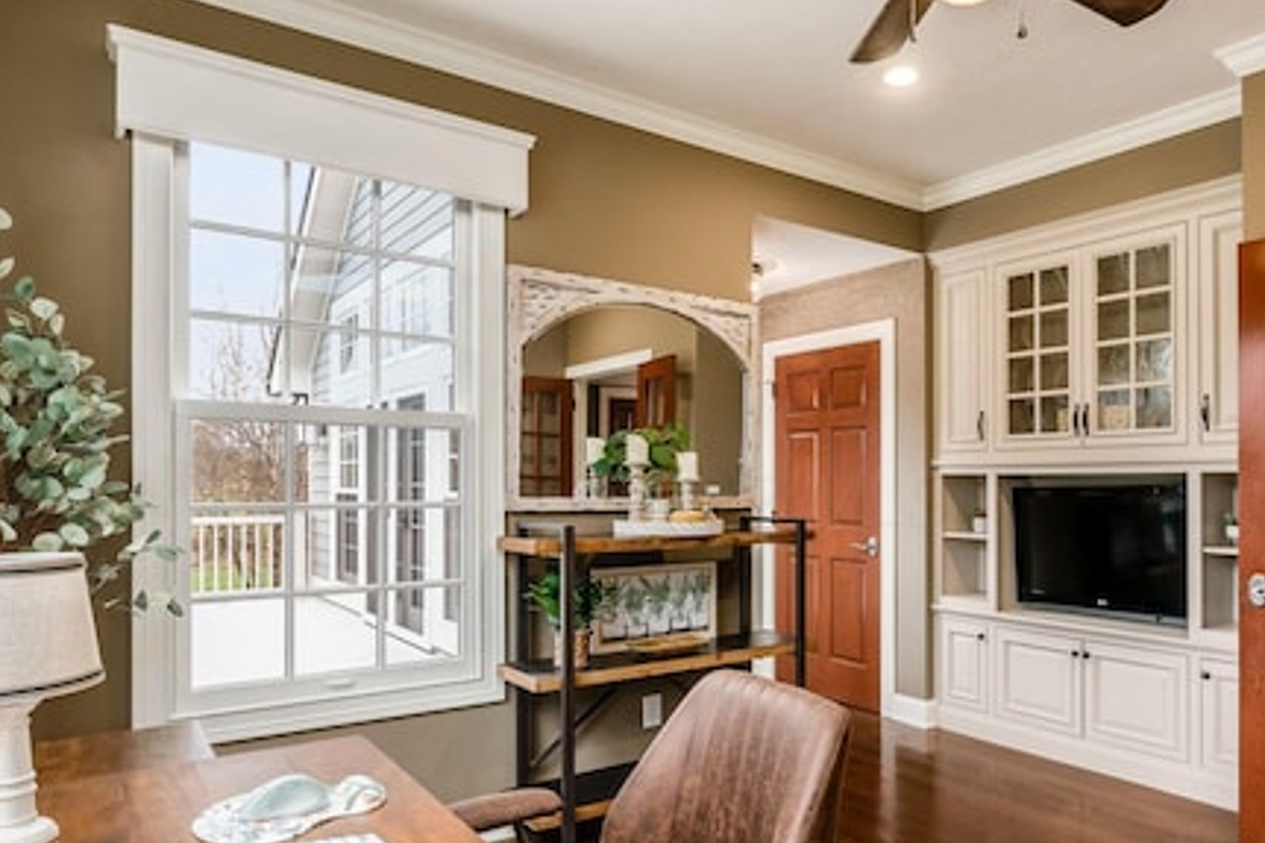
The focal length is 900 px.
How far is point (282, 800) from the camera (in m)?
1.432
